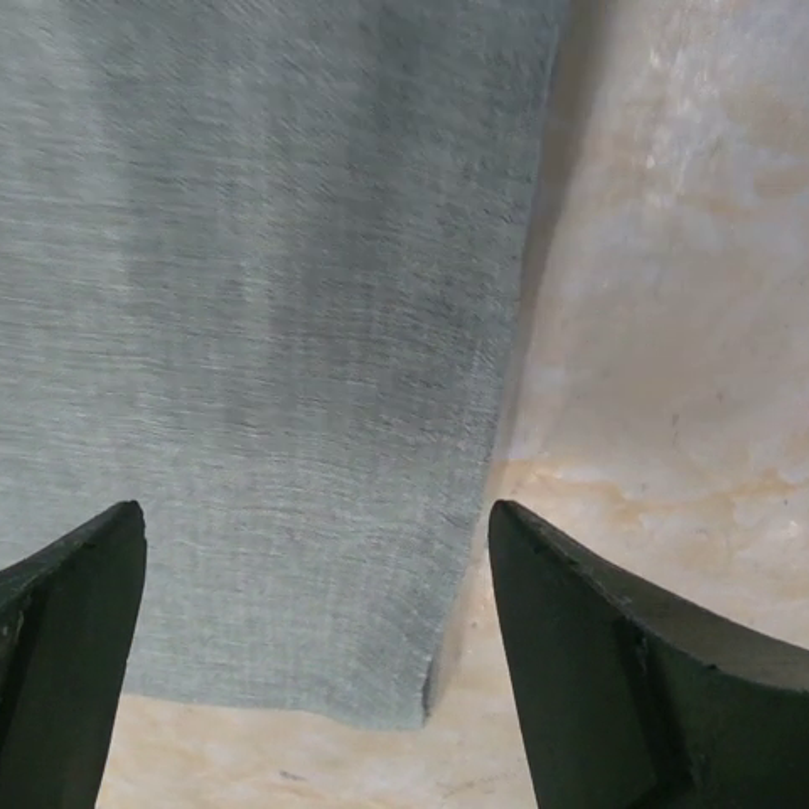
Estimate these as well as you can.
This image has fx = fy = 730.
* **fingertips to the grey-green cloth at column 69, row 253 along approach axis:** 3.6cm
* **the grey-green cloth at column 69, row 253 left or right of hand:** Left
